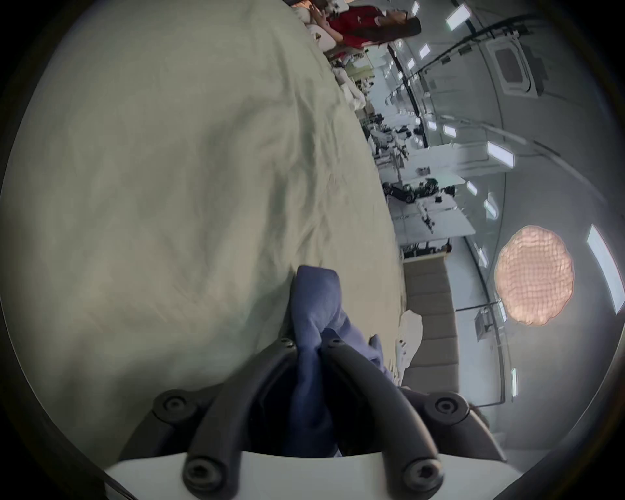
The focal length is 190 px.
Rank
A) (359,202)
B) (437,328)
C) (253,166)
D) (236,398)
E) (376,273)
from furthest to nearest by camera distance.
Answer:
1. (437,328)
2. (376,273)
3. (359,202)
4. (253,166)
5. (236,398)

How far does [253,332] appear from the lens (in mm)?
87

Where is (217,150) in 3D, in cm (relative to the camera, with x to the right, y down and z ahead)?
(-4.9, -5.2, 7.8)

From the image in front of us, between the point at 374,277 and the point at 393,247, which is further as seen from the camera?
the point at 393,247

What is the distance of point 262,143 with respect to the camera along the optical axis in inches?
4.31

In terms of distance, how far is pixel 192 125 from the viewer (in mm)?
64

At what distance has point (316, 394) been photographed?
0.244 feet

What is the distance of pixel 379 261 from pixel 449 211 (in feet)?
11.821

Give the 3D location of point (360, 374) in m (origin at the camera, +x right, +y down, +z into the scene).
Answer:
(0.019, 0.050, 0.063)

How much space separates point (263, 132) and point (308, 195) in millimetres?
67

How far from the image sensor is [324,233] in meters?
0.177

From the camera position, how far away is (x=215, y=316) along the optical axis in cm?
7.0

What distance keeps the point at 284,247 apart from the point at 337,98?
0.502 metres

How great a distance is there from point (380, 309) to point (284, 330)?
0.338 m

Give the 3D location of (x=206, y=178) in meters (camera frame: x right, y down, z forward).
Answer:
(-0.050, -0.033, 0.073)

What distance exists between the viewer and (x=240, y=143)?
9.2 centimetres

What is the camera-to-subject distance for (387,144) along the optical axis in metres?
3.458

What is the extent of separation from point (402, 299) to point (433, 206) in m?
3.249

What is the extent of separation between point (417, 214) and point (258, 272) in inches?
155.97

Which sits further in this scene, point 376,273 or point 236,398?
point 376,273

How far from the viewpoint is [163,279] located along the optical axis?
52 millimetres

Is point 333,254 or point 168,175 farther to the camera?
point 333,254

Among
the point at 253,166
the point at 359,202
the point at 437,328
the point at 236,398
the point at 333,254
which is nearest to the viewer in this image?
the point at 236,398
